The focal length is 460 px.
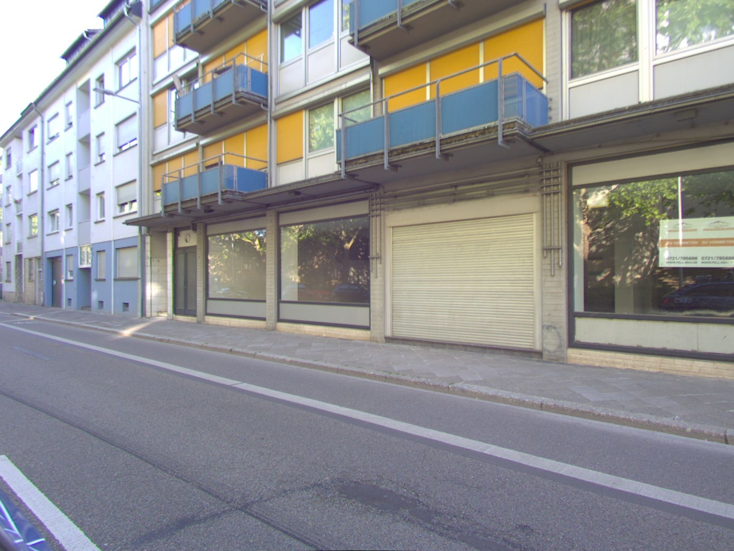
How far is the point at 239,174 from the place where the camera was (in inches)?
494

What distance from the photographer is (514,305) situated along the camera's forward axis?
8.52 metres

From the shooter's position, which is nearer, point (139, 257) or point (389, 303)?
point (389, 303)

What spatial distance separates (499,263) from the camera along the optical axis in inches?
343

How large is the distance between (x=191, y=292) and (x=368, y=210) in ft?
28.4

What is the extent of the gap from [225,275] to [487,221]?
10.6 m

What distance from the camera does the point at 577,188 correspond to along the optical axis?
8042 millimetres

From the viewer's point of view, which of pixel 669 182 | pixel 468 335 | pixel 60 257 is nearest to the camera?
pixel 669 182

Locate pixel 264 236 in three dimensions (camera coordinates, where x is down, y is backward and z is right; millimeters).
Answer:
(-1301, -15693, -3516)

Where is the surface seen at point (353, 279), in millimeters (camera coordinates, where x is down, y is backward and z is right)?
(202, -21505, -630)

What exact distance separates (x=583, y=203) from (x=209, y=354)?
830 cm

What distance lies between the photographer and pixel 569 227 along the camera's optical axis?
25.9 ft

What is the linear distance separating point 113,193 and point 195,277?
26.8 ft

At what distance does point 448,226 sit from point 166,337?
8632 millimetres

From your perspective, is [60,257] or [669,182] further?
[60,257]

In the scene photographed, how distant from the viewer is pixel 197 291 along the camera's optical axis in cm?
1587

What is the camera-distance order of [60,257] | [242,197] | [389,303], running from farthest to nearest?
1. [60,257]
2. [242,197]
3. [389,303]

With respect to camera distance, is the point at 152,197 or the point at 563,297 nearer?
the point at 563,297

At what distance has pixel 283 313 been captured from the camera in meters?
12.9

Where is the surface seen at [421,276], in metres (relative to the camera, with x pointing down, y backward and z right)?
(0.02, -9.86, 1.17)

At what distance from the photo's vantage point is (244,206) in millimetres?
13367

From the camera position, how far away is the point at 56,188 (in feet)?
88.5

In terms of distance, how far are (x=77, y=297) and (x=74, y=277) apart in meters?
1.10
